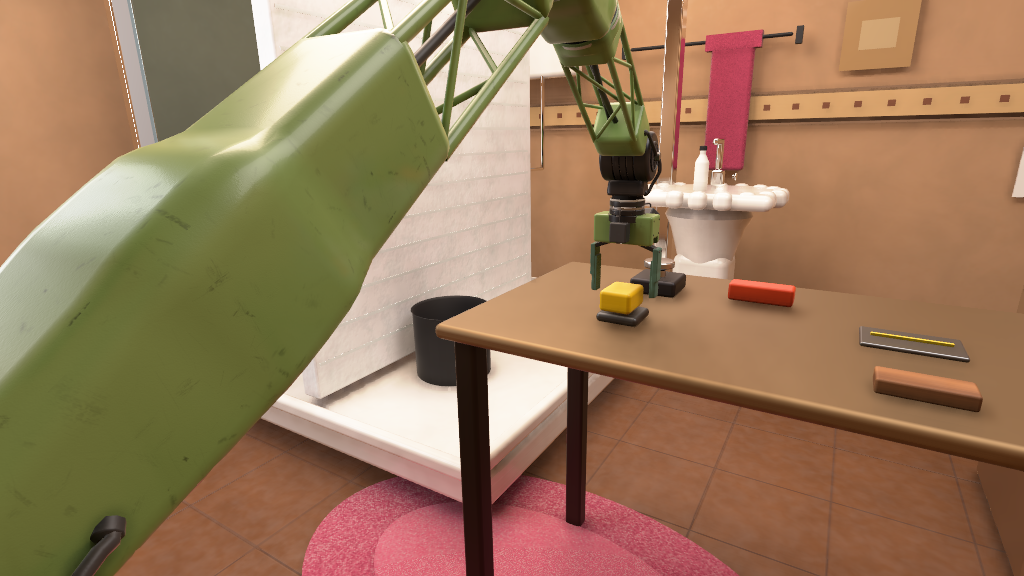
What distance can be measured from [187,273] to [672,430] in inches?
85.59

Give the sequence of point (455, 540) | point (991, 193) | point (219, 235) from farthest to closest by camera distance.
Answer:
point (991, 193), point (455, 540), point (219, 235)

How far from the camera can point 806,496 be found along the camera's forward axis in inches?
68.99

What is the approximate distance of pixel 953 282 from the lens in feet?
8.690

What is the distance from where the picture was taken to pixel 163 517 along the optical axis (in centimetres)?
21.6

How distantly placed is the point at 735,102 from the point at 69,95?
305.2 cm

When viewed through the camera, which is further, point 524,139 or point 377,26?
point 524,139

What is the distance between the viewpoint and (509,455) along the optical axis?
1711 mm

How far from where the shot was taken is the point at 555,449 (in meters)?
2.039

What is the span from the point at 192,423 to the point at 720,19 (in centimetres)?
333.6

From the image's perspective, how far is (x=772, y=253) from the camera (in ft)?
10.013

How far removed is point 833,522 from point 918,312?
0.937 m

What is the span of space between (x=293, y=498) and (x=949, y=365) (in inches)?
71.06

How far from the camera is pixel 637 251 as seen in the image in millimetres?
3475

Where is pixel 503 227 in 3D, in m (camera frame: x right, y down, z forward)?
(-0.047, -0.331, 2.916)

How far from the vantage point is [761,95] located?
2.890 m

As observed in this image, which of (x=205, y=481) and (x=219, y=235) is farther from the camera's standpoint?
(x=205, y=481)

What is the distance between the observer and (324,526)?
5.395 feet

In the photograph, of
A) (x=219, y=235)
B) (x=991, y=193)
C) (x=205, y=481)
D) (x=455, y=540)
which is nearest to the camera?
(x=219, y=235)

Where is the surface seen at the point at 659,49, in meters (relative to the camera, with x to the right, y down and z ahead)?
(0.860, -1.391, 3.105)

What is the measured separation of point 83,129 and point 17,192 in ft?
1.114

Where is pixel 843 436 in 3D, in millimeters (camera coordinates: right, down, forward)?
(1302, 583, 2091)

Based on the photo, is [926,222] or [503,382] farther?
[926,222]
